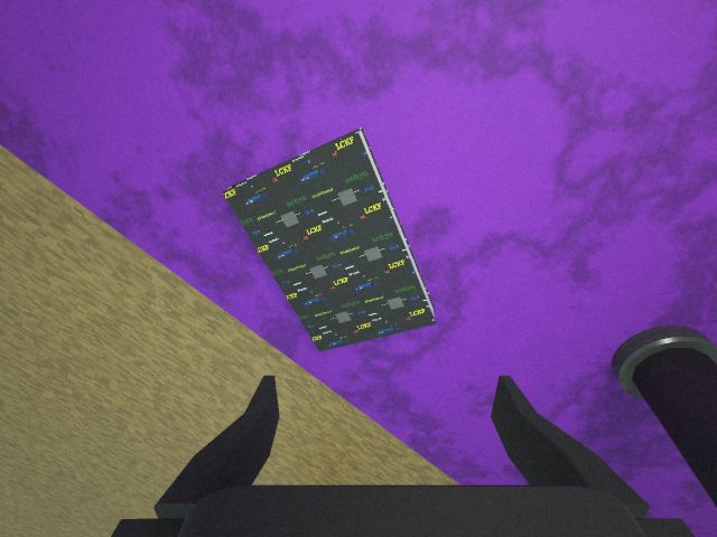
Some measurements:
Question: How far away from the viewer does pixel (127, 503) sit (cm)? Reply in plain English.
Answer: Approximately 217.2 cm.

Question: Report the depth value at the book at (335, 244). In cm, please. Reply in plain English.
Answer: Somewhere near 33.2 cm.

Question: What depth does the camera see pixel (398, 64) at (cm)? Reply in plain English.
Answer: Its depth is about 27.3 cm.

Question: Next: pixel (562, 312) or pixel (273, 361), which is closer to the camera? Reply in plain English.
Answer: Closer: pixel (562, 312)

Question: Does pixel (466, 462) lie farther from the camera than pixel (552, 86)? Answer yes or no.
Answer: Yes.

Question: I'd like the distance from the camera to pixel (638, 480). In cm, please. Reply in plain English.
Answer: I'd say 46.9 cm.

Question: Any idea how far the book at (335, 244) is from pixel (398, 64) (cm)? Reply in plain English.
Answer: It comes to 15.6 cm.

